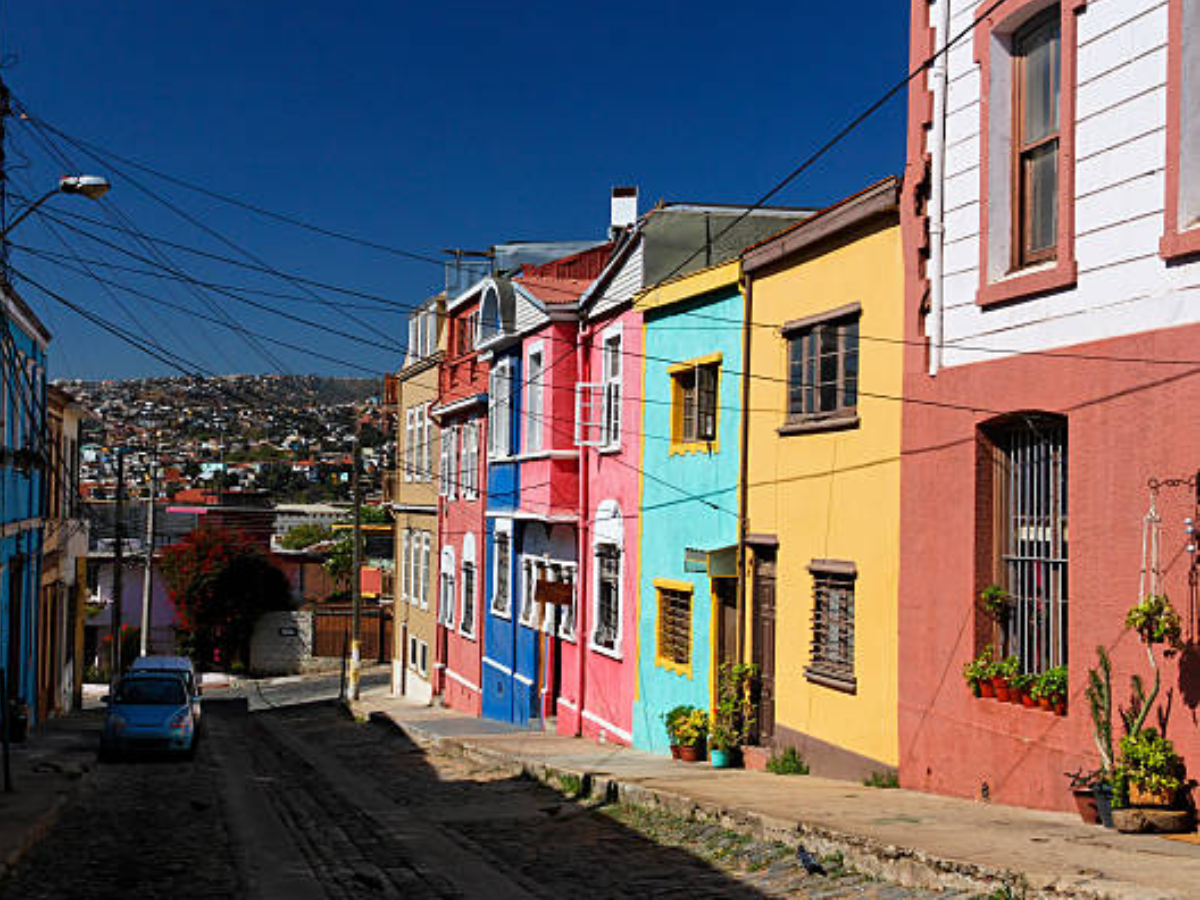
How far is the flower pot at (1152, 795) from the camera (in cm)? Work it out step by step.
Endpoints: (1128, 793), (1175, 799)
True size: about 31.3 cm
Size in the image = sqrt((1175 - 1128)^2 + (799 - 793)^2) = 47 px
Focal length: about 1330 px
Distance from the camera = focal length * true size / size in the image = 1330 * 31.3 / 47 = 885.7 cm
